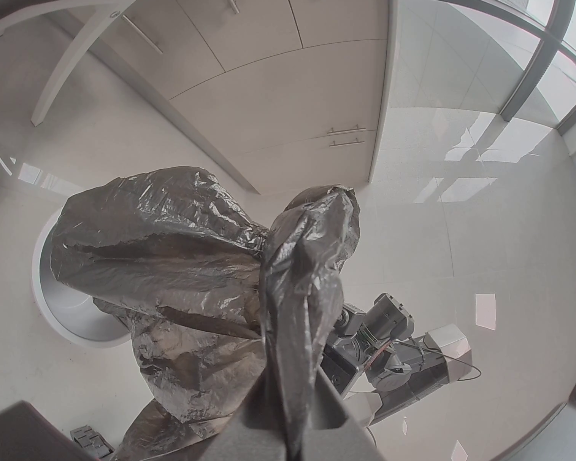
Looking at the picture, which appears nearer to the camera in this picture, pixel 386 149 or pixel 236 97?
pixel 236 97

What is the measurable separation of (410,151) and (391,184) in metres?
0.278

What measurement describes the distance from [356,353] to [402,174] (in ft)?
3.735

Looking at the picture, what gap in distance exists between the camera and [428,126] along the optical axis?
1079mm

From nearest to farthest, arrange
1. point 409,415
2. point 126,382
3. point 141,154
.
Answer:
point 126,382, point 141,154, point 409,415

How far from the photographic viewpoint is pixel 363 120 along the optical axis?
2.172 ft

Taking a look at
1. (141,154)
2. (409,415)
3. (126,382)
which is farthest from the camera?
(409,415)

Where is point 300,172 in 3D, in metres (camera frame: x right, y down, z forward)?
(0.063, -0.304, 1.017)

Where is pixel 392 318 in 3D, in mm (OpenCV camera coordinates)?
(134, 111, 217)

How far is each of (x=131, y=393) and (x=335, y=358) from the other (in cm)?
62.9

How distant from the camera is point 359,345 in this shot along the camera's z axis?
214mm

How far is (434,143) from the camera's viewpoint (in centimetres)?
103.8

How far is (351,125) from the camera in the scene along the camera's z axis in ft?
2.258

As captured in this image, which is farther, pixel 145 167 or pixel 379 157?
pixel 379 157

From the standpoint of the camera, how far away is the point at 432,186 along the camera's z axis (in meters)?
0.981

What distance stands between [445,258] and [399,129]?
85.9 centimetres

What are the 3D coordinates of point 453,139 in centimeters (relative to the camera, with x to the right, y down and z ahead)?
(108.2, -62.9, 100.9)

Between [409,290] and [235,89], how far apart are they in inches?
44.62

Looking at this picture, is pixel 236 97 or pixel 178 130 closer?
pixel 236 97

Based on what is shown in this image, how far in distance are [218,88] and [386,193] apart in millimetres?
959

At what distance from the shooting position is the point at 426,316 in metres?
0.817

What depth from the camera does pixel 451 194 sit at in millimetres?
936

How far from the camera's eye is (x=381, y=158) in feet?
3.629
